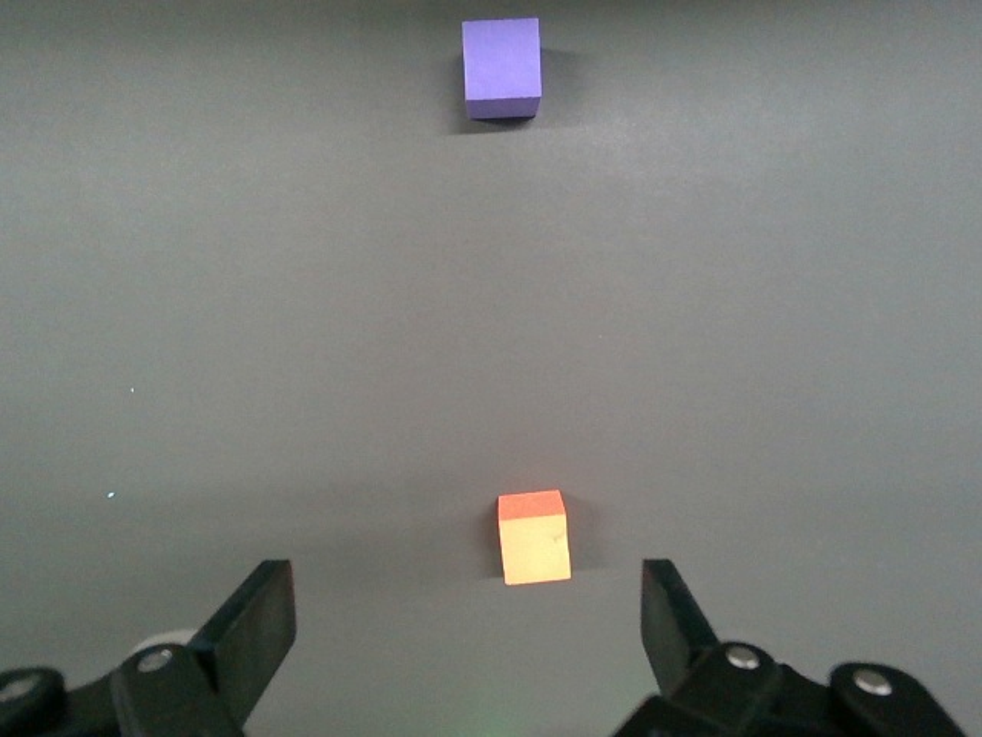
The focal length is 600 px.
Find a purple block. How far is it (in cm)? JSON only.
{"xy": [502, 68], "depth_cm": 47.8}
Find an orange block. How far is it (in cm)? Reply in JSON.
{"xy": [530, 518], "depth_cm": 53.0}
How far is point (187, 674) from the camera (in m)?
0.105
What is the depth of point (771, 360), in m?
0.568
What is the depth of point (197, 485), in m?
0.590
